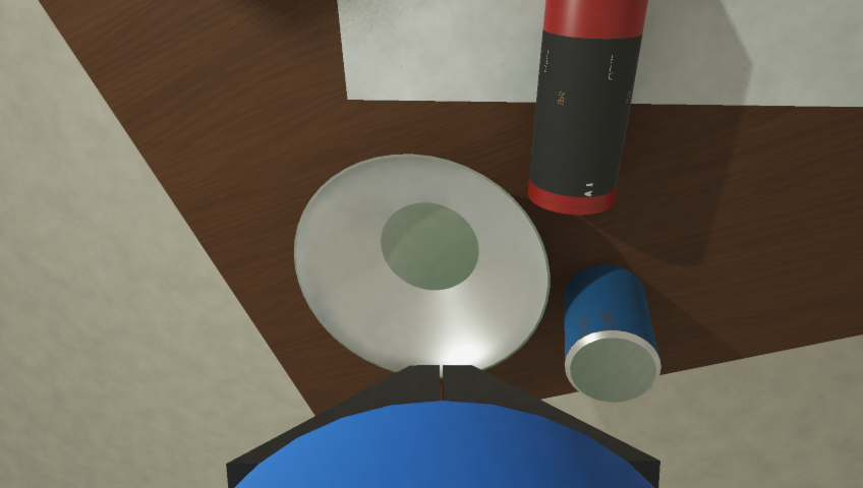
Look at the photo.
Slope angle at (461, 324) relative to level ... 36°
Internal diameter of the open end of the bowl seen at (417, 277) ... 0.23 meters
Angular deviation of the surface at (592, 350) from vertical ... 90°
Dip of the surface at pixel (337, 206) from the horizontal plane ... 40°
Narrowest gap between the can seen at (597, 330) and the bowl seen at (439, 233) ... 0.02 meters
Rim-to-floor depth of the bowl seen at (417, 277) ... 0.05 meters
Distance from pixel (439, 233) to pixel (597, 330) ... 0.18 meters
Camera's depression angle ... 59°
